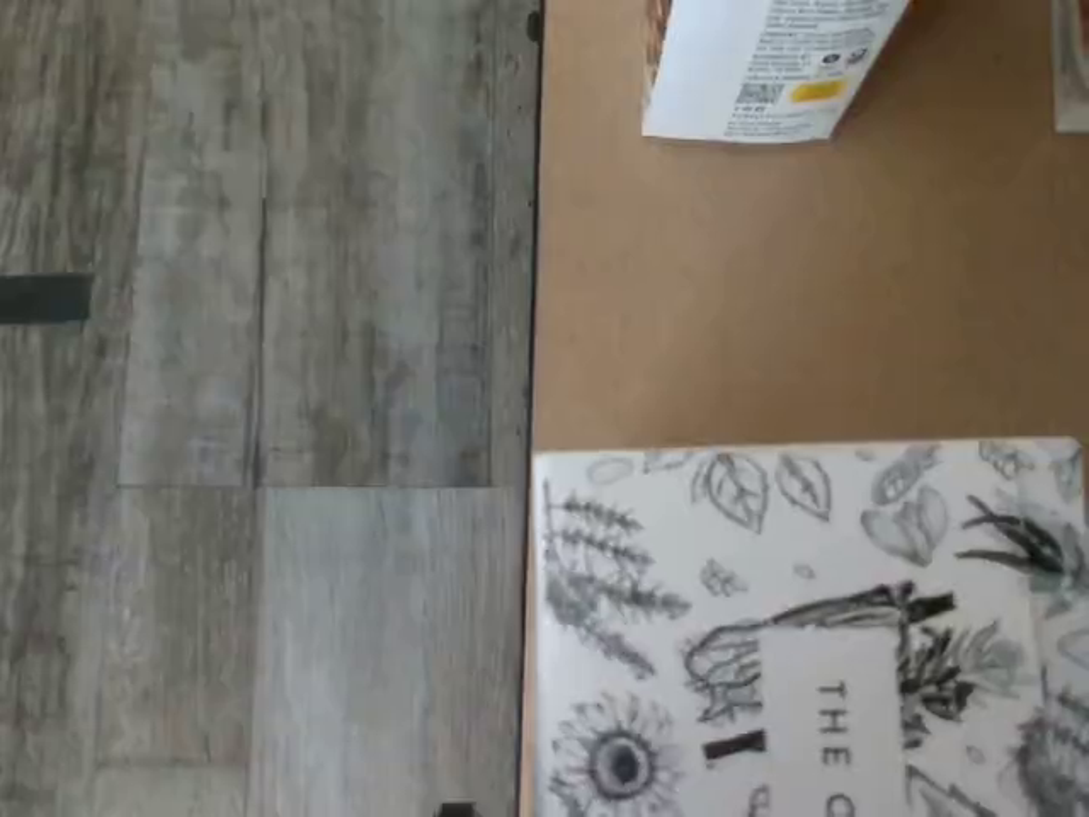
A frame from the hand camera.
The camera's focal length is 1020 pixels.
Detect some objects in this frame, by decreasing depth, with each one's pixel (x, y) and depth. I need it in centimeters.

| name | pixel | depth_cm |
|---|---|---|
| white food package | [768, 72] | 27.1 |
| white illustrated book | [902, 628] | 11.3 |

